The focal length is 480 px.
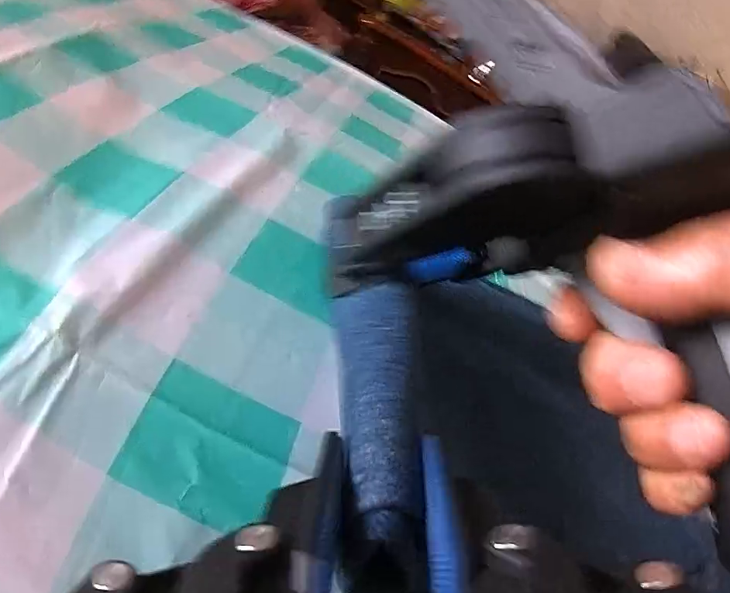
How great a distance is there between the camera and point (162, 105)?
0.287 m

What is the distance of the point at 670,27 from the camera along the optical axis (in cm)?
121.2

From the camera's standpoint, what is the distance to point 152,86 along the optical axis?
0.297 meters

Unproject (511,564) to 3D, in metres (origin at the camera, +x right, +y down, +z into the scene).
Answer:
(0.025, 0.046, 0.070)

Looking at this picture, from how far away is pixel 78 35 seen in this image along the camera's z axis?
11.58 inches

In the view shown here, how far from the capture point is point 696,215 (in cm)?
9.7

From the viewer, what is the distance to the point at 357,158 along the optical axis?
365mm

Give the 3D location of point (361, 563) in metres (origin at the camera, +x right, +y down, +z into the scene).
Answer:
(-0.001, 0.063, 0.101)

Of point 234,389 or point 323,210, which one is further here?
point 323,210

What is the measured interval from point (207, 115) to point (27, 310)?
0.664ft

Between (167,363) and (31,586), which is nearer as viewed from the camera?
(31,586)

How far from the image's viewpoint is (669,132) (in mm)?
96

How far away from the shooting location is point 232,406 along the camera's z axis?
17.3cm

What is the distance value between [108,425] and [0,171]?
14.5cm

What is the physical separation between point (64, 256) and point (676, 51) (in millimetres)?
1838

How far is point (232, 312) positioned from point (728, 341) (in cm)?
18.5

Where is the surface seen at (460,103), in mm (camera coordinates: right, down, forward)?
(235, -489, 1123)

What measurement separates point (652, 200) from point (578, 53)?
0.056m

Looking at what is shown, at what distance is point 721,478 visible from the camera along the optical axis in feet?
0.321

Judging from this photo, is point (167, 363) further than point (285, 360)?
No

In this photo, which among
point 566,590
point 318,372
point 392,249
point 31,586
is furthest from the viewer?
point 318,372

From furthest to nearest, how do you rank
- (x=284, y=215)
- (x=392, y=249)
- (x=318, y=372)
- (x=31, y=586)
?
(x=284, y=215), (x=318, y=372), (x=392, y=249), (x=31, y=586)

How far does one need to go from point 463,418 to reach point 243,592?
16.7 centimetres
